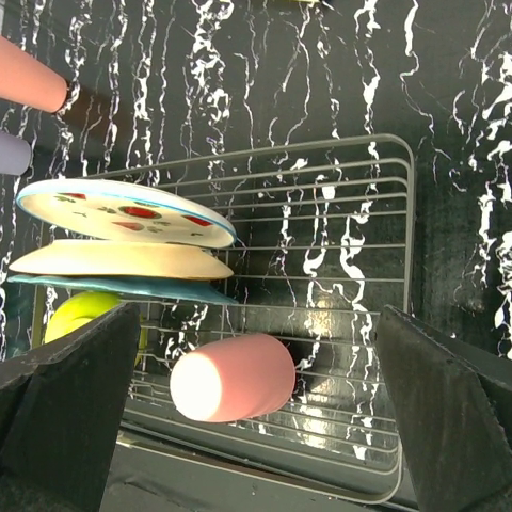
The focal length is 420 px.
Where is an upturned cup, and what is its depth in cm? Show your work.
Pixel: (233, 379)
Edges: (222, 339), (242, 419)
Size in pixels = sqrt((242 - 222)**2 + (419 - 339)**2) = 82 px
Real size ~ 6.7 cm
Depth = focal length * real size / size in pixels = 420 * 6.7 / 82 = 34.3 cm
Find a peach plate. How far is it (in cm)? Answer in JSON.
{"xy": [114, 259], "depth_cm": 31.7}
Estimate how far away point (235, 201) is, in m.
0.484
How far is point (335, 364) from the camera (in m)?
0.407
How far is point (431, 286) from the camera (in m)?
0.371
